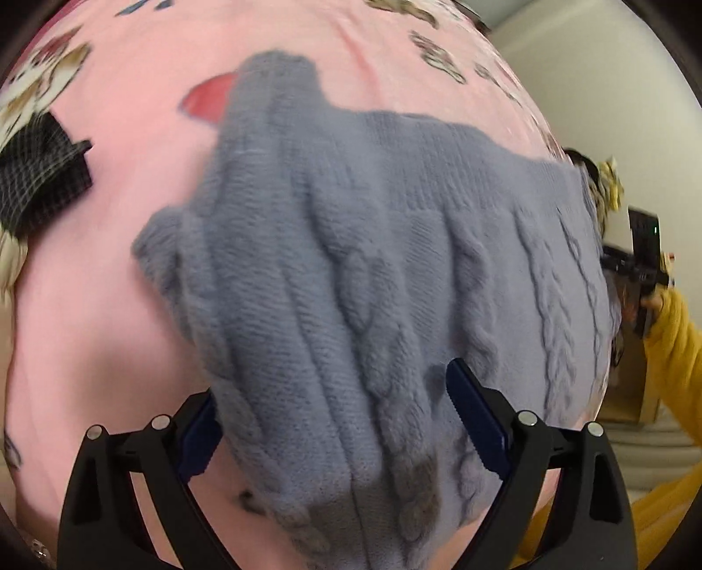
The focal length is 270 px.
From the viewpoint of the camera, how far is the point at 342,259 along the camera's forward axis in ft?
0.31

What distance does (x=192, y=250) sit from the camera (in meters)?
0.08

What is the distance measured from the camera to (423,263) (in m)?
0.12

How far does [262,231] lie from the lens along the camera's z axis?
0.08m

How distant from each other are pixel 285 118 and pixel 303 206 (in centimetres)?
4.7

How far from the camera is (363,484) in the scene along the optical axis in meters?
0.09

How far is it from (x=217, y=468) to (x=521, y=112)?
2.014 ft

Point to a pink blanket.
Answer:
[87, 272]

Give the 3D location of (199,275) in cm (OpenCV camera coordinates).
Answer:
(-4.9, -0.6, 7.9)

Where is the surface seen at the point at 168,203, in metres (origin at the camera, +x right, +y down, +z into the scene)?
(-0.090, -0.045, 0.108)

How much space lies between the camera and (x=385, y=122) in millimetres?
123

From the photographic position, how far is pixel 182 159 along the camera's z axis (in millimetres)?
113

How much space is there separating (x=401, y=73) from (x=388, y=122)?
0.16 meters

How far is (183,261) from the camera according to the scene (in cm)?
8.0

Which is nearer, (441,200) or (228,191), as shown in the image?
(228,191)

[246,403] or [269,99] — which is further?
[269,99]

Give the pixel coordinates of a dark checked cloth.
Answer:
(35,175)

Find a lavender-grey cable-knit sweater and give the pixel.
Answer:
(373, 272)

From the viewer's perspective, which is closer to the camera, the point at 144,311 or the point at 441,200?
the point at 144,311

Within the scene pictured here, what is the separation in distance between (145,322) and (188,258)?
0.164 ft
